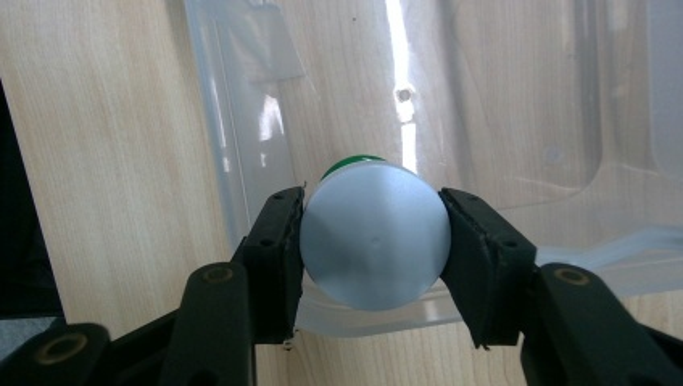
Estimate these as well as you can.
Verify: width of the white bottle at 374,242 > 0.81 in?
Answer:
Yes
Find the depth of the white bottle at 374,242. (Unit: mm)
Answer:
88
